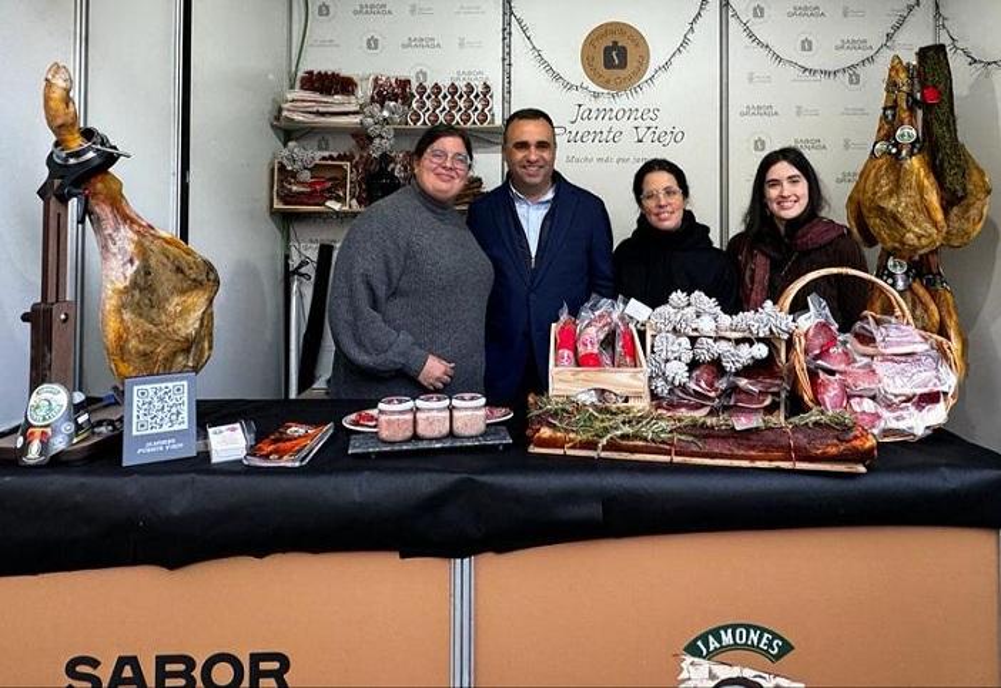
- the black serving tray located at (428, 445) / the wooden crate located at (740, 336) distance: 0.75 m
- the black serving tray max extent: 0.35 m
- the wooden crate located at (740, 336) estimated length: 0.35 m
